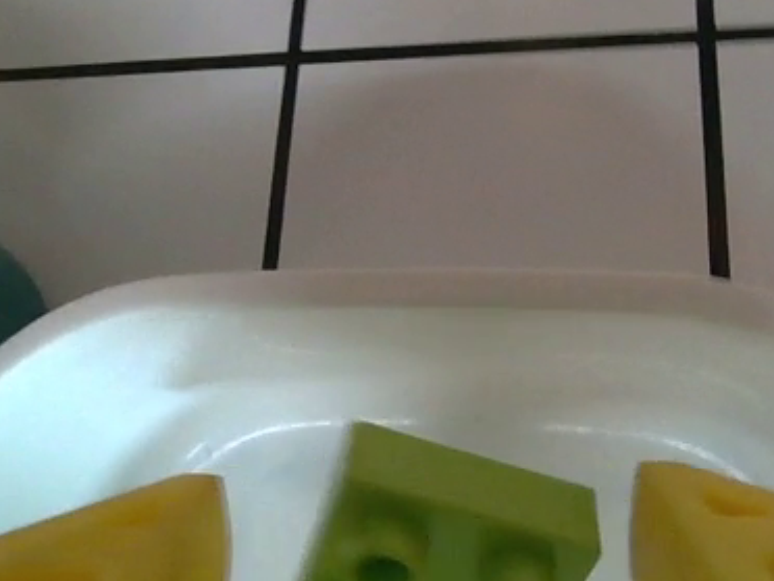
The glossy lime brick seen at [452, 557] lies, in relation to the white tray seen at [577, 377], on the left side of it in the image.
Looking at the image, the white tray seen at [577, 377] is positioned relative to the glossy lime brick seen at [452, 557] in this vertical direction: up.
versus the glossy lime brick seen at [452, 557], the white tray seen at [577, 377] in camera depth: farther
